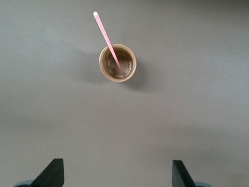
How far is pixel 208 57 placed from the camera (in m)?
0.52

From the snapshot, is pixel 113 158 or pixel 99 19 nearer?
pixel 99 19

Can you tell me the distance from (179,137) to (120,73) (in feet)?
0.85

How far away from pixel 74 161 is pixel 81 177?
55mm

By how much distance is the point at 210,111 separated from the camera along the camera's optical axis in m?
0.53

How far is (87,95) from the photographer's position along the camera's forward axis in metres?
0.54

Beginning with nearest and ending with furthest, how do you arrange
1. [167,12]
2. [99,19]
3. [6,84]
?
[99,19] → [167,12] → [6,84]

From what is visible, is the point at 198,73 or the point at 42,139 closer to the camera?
the point at 198,73

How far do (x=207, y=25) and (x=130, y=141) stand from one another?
1.307 ft

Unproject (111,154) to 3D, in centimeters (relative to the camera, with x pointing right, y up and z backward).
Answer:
(-3.8, -18.5, -55.8)

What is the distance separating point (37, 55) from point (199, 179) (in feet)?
1.99

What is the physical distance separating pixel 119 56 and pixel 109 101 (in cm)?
13.1

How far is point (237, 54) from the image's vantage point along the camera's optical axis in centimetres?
51.6

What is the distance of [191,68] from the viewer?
525mm

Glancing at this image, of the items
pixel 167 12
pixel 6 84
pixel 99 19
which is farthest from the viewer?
pixel 6 84

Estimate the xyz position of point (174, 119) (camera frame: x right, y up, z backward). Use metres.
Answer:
(0.147, -0.077, -0.541)

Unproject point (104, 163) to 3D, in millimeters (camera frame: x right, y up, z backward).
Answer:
(-62, -212, -561)

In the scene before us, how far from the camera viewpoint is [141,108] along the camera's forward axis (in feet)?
1.77

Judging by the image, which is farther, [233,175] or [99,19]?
[233,175]

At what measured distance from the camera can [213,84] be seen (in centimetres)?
52.7

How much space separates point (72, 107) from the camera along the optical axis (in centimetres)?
54.7

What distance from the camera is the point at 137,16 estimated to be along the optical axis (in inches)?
20.32

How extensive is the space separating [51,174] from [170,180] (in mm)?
520
